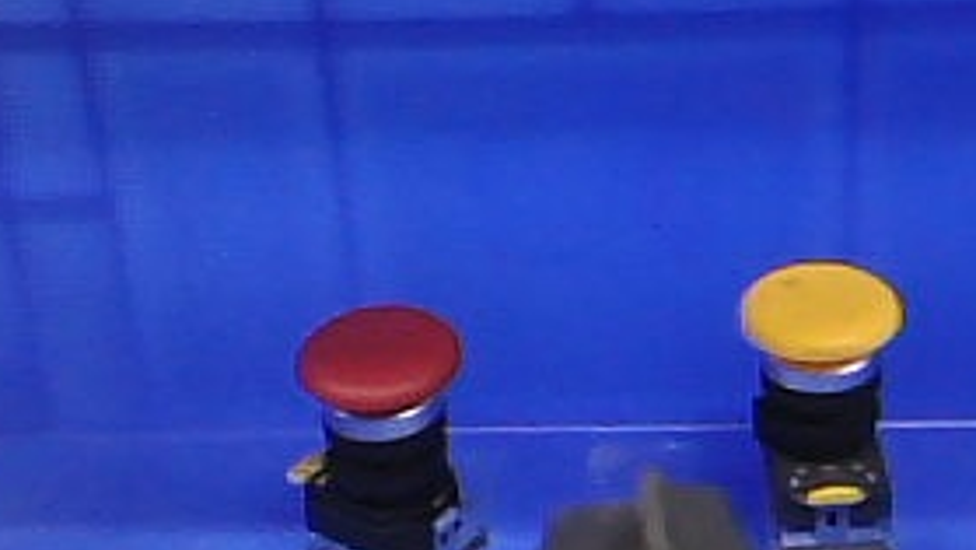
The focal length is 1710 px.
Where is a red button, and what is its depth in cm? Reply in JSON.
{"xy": [376, 362], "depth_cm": 38.9}
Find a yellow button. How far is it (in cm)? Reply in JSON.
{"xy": [816, 310], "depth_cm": 39.7}
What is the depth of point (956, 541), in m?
0.436
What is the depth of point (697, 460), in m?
0.466
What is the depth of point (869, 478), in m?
0.402
